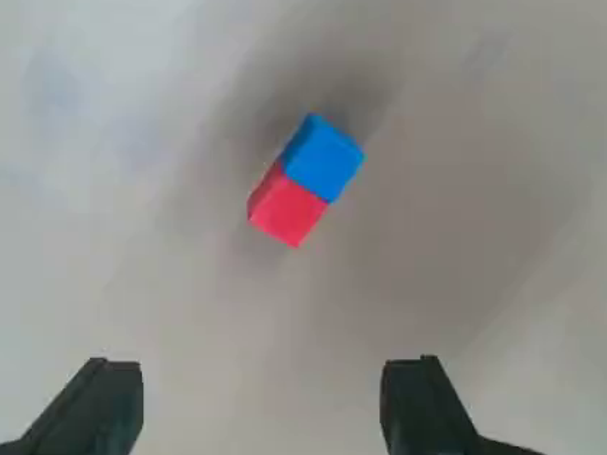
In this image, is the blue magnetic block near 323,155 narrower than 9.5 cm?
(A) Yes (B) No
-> A
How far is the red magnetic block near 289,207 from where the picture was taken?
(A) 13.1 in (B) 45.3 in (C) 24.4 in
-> A
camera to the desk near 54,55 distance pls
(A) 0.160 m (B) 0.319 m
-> B
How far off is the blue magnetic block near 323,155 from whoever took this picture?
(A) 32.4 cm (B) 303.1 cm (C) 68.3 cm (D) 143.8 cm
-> A
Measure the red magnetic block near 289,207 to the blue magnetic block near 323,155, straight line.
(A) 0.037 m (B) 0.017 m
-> A
